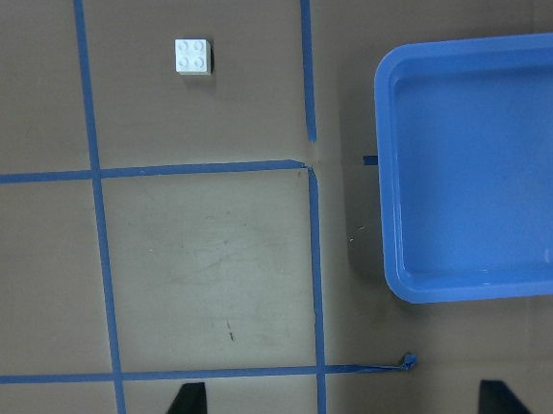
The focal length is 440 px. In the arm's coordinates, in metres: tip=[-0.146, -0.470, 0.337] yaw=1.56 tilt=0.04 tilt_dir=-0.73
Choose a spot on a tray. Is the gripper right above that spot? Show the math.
Tray: pixel (496, 126)
Spot straight below the gripper: (328, 237)
Offset right in the picture ≈ 0.181 m
Offset up in the picture ≈ 0.121 m
Picture right, in the arm's axes = (cos(yaw), sin(yaw)) = (cos(1.56), sin(1.56)) = (0.011, 1.000)
Picture up, in the arm's axes = (-sin(yaw), cos(yaw)) = (-1.000, 0.011)
Move = offset right × picture right + offset up × picture up = 0.181 × (0.011, 1.000) + 0.121 × (-1.000, 0.011) = (-0.119, 0.182) m
New position = tip + move = (-0.146, -0.470) + (-0.119, 0.182) = (-0.265, -0.288) m
Length of the move = √((-0.119)² + 0.182²) = 0.217 m
Lined up (within 0.02 m)? 0.217 ≥ 0.02, so no
